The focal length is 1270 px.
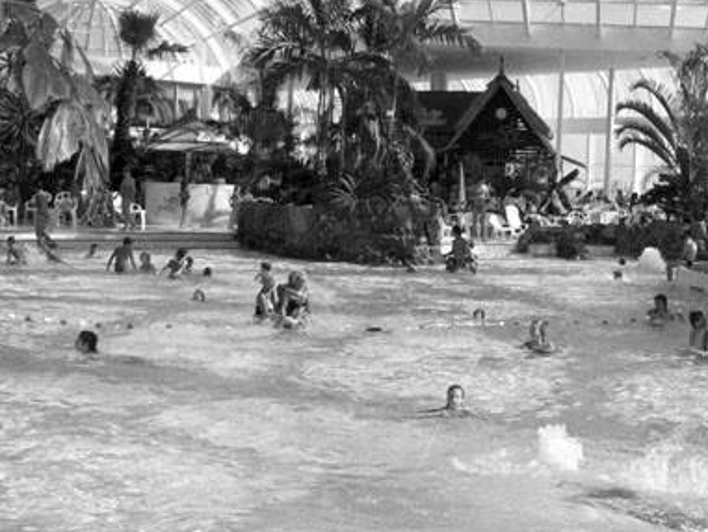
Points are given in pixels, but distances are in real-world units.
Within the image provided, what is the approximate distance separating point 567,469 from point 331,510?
1555mm

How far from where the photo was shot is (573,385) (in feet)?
33.2

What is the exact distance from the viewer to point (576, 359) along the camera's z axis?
11497 mm

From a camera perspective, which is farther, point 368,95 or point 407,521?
point 368,95

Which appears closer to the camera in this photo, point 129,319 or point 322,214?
point 129,319

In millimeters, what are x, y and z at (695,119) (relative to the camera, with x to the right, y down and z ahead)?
(6173, -2637, 22476)

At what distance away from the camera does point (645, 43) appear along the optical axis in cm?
3542

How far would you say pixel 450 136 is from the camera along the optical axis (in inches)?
1393

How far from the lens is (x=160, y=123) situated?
3411 cm

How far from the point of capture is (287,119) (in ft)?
81.4

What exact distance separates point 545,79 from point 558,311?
33.0m

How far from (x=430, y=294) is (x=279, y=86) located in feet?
23.0

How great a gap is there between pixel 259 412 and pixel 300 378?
4.70 feet

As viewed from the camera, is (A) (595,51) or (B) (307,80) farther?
(A) (595,51)

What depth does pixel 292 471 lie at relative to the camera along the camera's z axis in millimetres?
7122

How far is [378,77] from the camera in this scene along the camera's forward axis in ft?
71.0

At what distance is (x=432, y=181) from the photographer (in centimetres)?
3320

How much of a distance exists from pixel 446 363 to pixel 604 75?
36.4m

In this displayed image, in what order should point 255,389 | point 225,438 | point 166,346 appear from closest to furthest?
1. point 225,438
2. point 255,389
3. point 166,346

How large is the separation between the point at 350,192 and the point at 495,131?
13.3 meters

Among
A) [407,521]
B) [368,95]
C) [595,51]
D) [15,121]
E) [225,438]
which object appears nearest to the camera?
[407,521]

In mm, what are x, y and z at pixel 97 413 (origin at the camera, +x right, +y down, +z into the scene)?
(-1703, 986, 8799)

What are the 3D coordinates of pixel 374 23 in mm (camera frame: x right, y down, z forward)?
(358, -4219, 22111)
